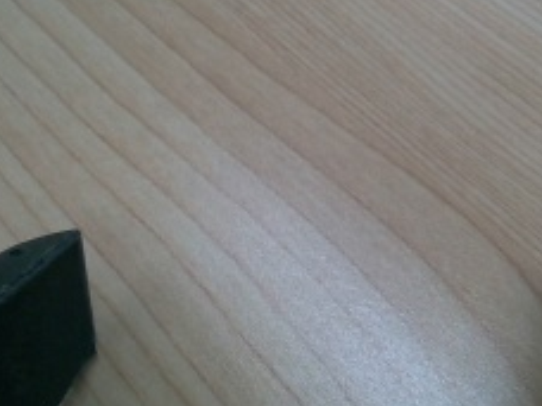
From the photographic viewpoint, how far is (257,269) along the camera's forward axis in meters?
0.10

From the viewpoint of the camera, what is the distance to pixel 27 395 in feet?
0.23

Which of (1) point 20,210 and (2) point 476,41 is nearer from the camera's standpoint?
(1) point 20,210

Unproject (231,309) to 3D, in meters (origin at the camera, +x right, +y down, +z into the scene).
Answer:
(-0.007, 0.021, 0.099)

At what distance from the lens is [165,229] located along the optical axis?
107mm

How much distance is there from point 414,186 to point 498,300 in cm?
2.9

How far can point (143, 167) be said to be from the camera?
4.51 inches

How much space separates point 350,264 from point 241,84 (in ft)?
0.17

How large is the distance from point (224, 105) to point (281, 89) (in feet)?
0.05

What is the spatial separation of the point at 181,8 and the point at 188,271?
0.07 metres

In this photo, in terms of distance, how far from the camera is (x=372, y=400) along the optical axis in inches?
3.57

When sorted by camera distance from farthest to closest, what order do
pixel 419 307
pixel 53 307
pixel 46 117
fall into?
pixel 46 117 → pixel 419 307 → pixel 53 307

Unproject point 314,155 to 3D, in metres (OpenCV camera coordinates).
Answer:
(0.010, -0.011, 0.115)

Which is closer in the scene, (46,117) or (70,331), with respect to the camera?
(70,331)

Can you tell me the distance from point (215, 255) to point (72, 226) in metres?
0.03

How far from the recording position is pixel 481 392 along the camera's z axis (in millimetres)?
91

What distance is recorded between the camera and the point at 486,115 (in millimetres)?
120

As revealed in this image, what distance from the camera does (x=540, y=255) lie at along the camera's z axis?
0.10m

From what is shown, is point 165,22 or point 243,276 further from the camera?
point 165,22

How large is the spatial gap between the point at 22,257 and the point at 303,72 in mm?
78

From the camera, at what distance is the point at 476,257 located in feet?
0.34

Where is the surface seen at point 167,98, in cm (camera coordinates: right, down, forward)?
(-2.4, -2.4, 12.3)

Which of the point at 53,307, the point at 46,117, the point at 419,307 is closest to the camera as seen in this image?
the point at 53,307
